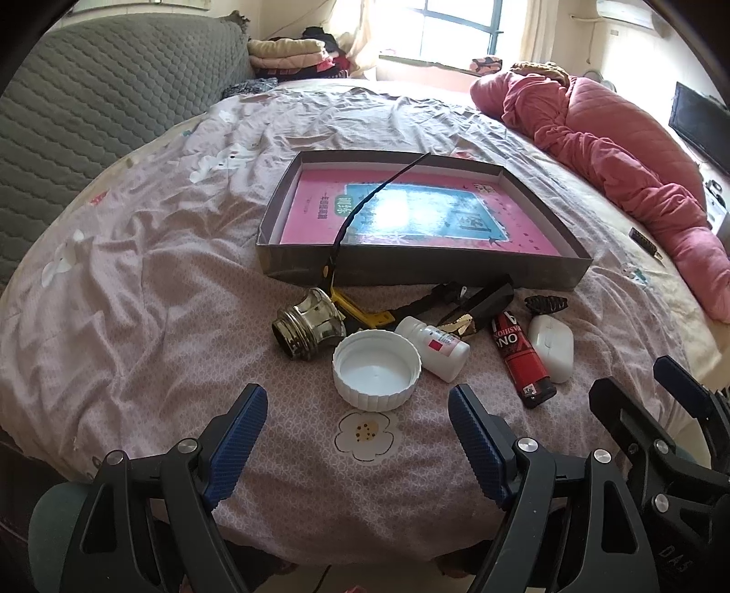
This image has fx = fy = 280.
Q: Answer this for the image: pixel x=316, y=325 closer to the camera than pixel x=183, y=299? Reply YES or NO.
A: YES
Q: From this vantage point, how far off is pixel x=430, y=340 in meters? No need to be exact. Tell me briefly.
A: Estimated at 0.17 m.
Q: From where this photo was taken, how far away is pixel x=377, y=471 in meters? No need to be exact. Tell me briefly.
A: About 0.13 m.
Q: the depth at pixel x=409, y=202 in meters? No need to be exact. Answer in a sentence.
A: The depth is 0.30 m.
Q: Checking: how far is pixel x=409, y=202 from pixel x=231, y=447 in meters? No need to be exact. Tell me briefly.
A: 0.29 m or so.
Q: Depth difference? pixel x=344, y=440 vs. pixel x=231, y=447. [meters] No need to be exact. Tell me briefly.
A: 0.07 m behind.
